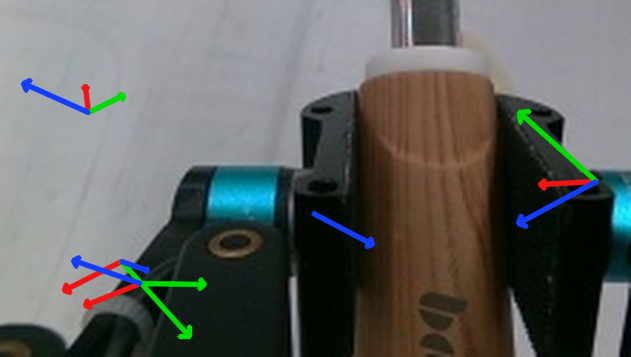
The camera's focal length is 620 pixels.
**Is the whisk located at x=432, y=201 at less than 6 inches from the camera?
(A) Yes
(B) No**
A

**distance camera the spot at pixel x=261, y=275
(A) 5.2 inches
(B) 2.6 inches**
B

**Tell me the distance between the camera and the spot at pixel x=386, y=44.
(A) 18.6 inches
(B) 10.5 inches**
B

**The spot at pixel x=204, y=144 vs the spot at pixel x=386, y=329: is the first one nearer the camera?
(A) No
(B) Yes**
A

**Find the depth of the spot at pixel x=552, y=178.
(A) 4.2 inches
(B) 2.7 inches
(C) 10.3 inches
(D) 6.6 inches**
B

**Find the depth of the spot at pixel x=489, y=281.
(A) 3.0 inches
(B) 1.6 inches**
A

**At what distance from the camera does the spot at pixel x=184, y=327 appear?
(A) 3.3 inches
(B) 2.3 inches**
B

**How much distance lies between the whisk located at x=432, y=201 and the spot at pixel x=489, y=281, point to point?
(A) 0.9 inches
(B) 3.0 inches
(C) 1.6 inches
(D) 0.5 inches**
D

